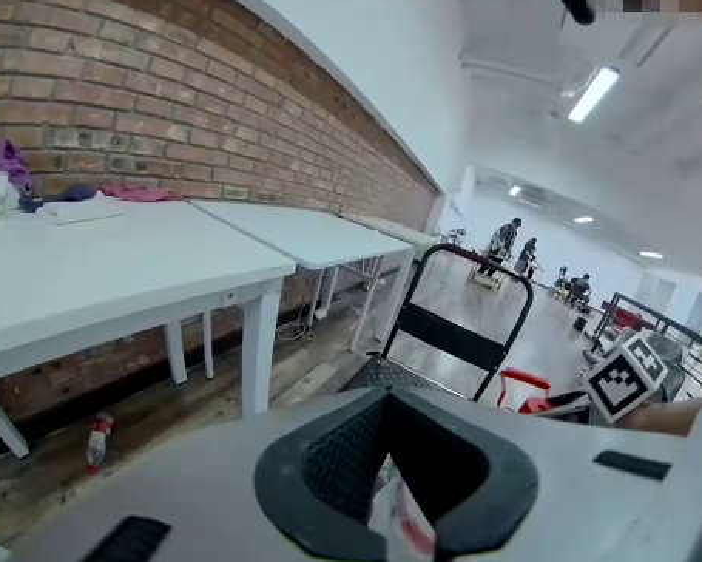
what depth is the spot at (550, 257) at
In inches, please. Close to 157.9 inches.
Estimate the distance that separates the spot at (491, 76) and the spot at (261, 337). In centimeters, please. About 380.0 centimeters.
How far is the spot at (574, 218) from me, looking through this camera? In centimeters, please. It's about 355.2 centimeters away.
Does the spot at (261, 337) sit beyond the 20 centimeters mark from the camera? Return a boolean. true
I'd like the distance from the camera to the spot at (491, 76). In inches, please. Maybe 82.6 inches.
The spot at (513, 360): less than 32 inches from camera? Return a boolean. false
